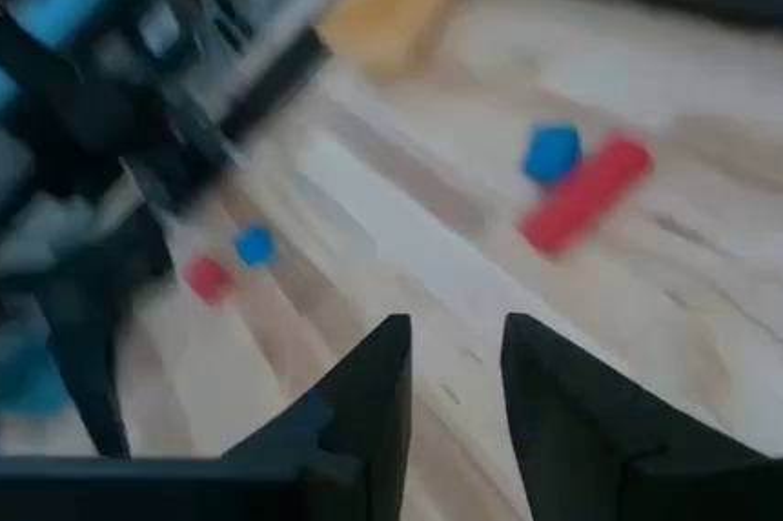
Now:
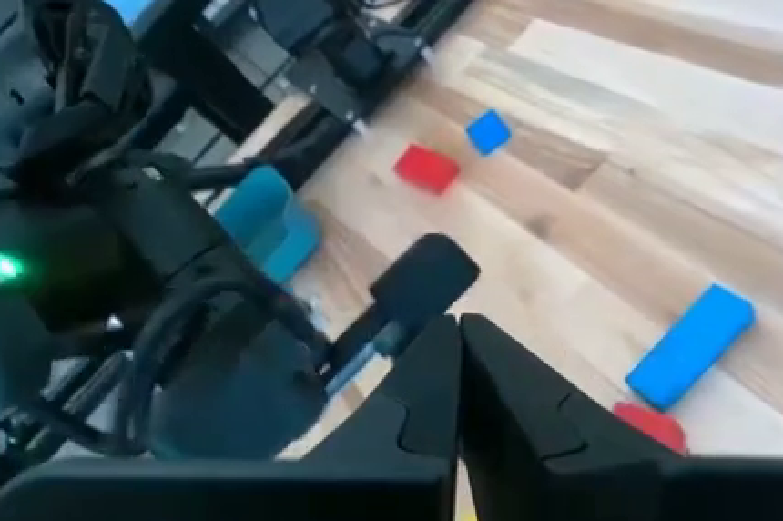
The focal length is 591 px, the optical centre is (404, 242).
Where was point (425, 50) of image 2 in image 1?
[233, 152]
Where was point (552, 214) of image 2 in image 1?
[281, 336]
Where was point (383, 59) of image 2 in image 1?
[193, 161]
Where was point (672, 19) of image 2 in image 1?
[407, 148]
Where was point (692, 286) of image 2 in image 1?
hidden
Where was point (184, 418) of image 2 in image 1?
moved
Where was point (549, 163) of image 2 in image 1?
[291, 282]
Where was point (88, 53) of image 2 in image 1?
moved
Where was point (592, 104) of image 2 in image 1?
[334, 227]
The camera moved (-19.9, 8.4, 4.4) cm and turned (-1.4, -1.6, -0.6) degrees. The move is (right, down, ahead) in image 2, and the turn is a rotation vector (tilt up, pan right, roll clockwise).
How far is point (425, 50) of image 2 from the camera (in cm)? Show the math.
Same point in image 1: (233, 152)
Lens distortion: small
Without the rotation = (233, 152) rotated by (1.4, 1.6, 0.6) degrees = (251, 136)
Disparity in x = 251 - 425 = -174 px
Pixels from centre = 251 - 404 = -153 px
Depth = (focal length · move right - pixels from centre · move ahead) / disparity = (591 · (-19.9) - (-153) · 4.4) / (-174) = (-11760.9 - (-673.2)) / (-174) = -11087.7 / (-174) = 63.7 cm
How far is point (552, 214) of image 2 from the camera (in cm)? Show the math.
Same point in image 1: (281, 336)
Lens distortion: small
Without the rotation = (281, 336) rotated by (1.4, 1.6, 0.6) degrees = (298, 320)
Disparity in x = 298 - 552 = -254 px
Pixels from centre = 298 - 404 = -106 px
Depth = (focal length · move right - pixels from centre · move ahead) / disparity = (591 · (-19.9) - (-106) · 4.4) / (-254) = (-11760.9 - (-466.4)) / (-254) = -11294.5 / (-254) = 44.5 cm
